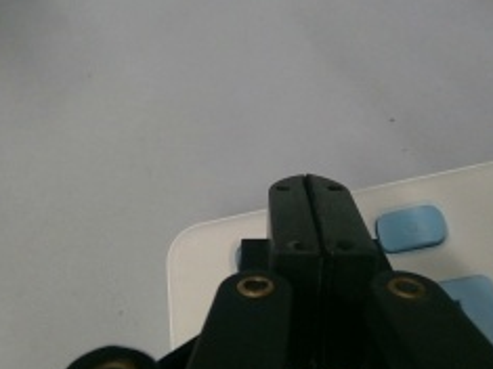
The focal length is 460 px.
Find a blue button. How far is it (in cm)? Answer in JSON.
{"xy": [412, 229], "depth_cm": 12.7}
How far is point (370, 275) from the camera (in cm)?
7.6
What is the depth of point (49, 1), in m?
0.252
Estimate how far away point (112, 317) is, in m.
0.172
